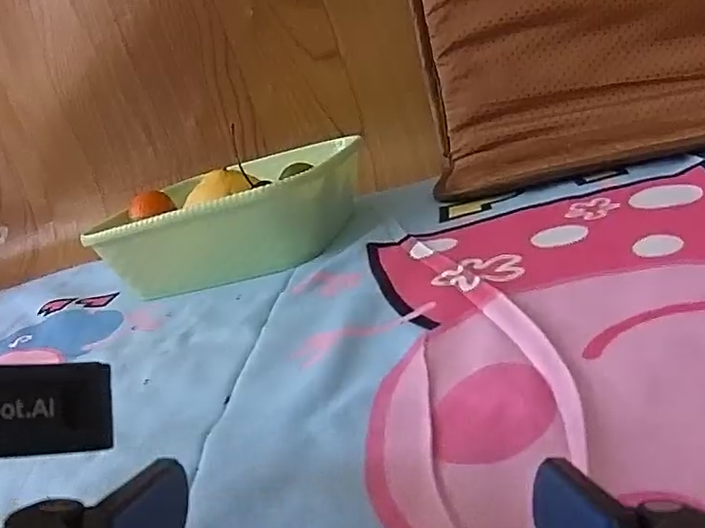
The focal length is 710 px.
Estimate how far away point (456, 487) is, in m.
0.20
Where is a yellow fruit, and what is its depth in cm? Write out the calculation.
Position in the image: (213, 184)
Edge pixels: (189, 193), (245, 175)
Apparent span = √((245 - 189)² + (193 - 175)²) = 59 px
Physical span ≈ 3.8 cm
Depth = focal length × physical span / apparent span = 710 × 3.8 / 59 = 45.7 cm
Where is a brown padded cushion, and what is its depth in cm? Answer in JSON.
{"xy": [613, 14], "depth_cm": 51.2}
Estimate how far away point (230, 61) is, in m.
0.59
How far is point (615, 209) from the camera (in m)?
0.35
